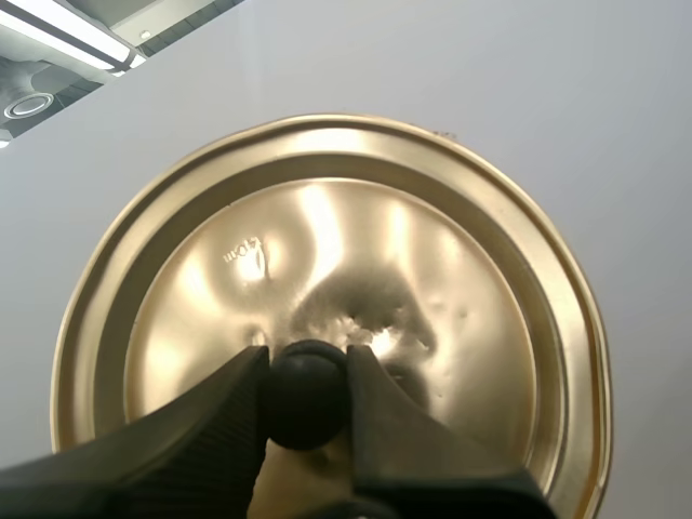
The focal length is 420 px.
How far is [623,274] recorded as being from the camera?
1.018 feet

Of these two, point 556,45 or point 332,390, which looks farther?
point 556,45

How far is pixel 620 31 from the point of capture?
13.08 inches

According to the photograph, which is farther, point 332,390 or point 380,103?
point 380,103

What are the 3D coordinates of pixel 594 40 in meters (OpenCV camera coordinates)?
(0.193, -0.170, 0.332)

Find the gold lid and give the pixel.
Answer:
[335,324]

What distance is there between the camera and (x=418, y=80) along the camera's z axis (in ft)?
1.08

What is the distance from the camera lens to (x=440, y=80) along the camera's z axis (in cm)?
33.0

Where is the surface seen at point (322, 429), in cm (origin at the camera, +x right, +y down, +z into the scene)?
(-0.8, 4.8, 11.5)

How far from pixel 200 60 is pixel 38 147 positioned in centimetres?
15.1

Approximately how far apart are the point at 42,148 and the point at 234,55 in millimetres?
174

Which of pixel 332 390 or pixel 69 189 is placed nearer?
pixel 332 390

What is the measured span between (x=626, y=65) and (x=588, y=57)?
31 mm

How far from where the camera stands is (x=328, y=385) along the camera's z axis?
0.381 feet

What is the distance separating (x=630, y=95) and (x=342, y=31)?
232 millimetres

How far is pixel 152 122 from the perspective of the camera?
335 millimetres

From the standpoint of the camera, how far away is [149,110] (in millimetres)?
336

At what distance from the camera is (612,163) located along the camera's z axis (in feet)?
1.05
